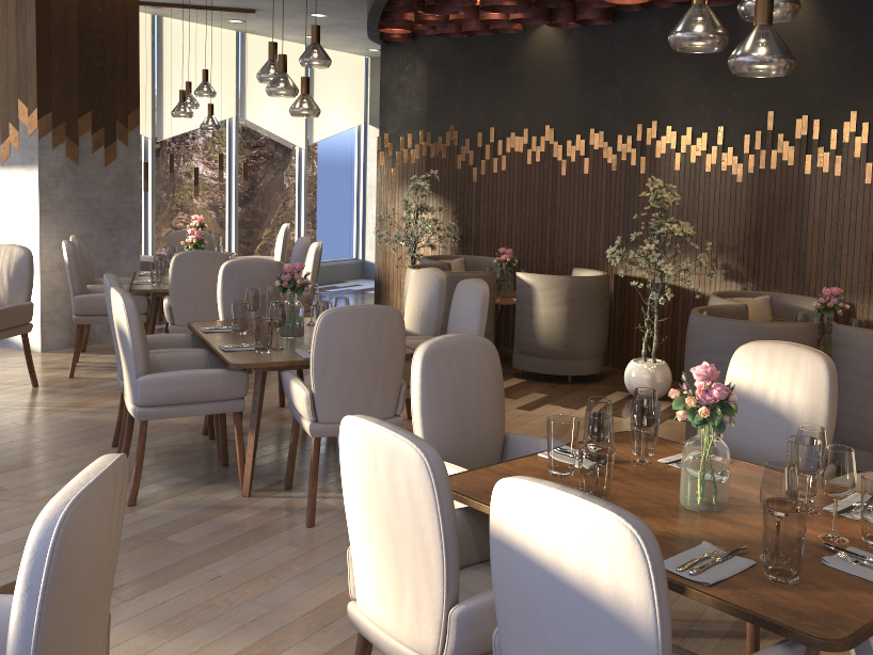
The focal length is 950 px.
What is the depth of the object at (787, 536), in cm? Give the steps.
Endpoints: (786, 499), (781, 583)
Real size: about 19.5 cm
Apparent size = sqrt((786 - 781)^2 + (583 - 499)^2) = 84 px
Distance from the camera = focal length * real size / apparent size = 950 * 19.5 / 84 = 220.5 cm
